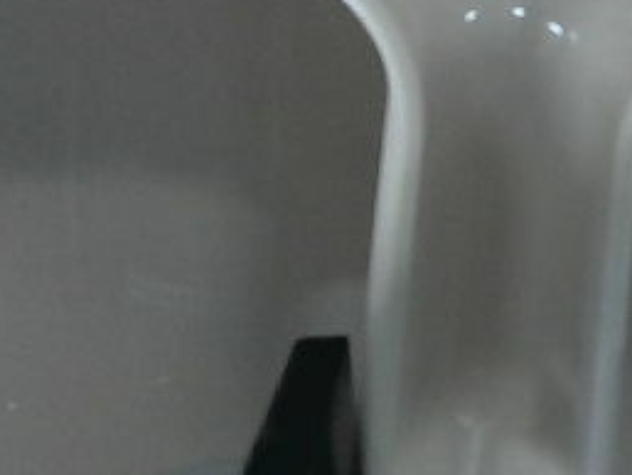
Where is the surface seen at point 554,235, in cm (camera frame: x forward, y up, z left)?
(16.9, 0.0, -3.5)

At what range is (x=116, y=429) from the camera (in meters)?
0.231

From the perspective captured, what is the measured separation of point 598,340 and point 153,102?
3.42 inches

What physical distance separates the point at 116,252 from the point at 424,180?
7.5 cm

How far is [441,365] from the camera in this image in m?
0.167

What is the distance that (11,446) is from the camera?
0.234 meters

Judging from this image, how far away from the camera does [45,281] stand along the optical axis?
22.1 cm

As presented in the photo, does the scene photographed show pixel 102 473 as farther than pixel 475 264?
Yes

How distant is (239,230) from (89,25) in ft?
0.146

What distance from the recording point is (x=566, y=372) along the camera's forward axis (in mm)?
174

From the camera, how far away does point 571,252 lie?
0.561ft

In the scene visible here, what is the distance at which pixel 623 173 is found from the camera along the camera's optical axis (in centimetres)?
17.0

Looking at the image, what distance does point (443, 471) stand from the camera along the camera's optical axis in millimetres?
164

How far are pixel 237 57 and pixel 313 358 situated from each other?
2.90 inches

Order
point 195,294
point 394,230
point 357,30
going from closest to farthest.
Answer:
point 394,230 < point 357,30 < point 195,294

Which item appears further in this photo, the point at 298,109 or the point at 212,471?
the point at 212,471

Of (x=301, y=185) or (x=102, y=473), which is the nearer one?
(x=301, y=185)

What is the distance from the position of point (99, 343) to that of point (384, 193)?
8.0 cm

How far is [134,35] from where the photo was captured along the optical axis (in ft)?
0.663

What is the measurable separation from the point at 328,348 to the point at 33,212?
0.087m

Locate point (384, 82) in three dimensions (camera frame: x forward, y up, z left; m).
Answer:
(0.203, 0.027, -0.012)

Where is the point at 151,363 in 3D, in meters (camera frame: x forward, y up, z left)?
(0.225, -0.023, 0.030)

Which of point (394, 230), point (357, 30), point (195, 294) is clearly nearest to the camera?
point (394, 230)
